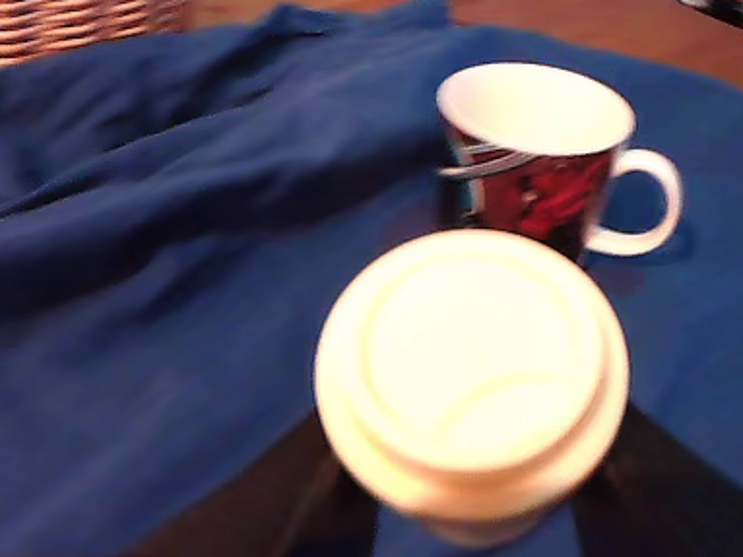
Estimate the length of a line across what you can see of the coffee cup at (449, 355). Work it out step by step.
Real span ≈ 3.4 cm
Edge pixels: (364, 270), (578, 484)
Span in the image = √((578 − 364)² + (484 − 270)²) = 303 px
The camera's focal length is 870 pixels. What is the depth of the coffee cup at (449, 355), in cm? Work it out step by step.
Depth = focal length × real span / span in the image = 870 × 3.4 / 303 = 9.8 cm
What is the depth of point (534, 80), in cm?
39.8
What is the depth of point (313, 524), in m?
0.088
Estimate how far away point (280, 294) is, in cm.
35.8
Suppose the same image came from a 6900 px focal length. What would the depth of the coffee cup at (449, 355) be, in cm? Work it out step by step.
Depth = focal length × real span / span in the image = 6900 × 3.4 / 303 = 77.4 cm
